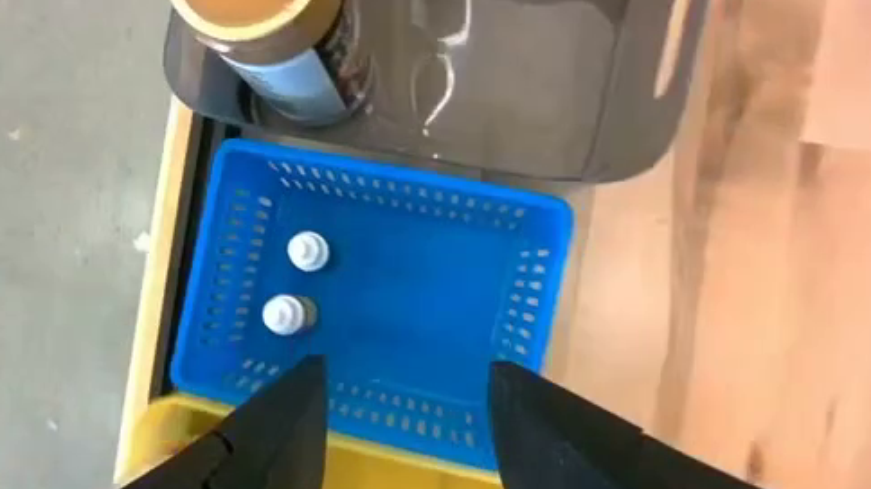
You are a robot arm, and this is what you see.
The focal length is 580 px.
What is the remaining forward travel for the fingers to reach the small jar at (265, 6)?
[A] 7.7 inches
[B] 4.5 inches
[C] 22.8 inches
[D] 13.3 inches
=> [B]
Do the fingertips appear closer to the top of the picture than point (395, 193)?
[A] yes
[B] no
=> [B]
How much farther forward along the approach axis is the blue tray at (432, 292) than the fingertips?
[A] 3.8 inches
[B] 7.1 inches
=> [B]
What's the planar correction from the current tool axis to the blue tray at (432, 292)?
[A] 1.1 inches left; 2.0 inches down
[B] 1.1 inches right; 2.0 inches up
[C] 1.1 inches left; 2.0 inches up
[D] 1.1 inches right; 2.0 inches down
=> [D]
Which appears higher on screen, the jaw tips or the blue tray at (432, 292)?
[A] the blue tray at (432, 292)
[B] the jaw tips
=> [A]
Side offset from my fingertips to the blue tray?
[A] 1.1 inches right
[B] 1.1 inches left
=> [A]
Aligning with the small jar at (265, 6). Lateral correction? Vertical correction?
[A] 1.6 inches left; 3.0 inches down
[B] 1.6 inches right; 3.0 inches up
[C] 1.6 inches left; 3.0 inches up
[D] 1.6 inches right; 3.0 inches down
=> [C]
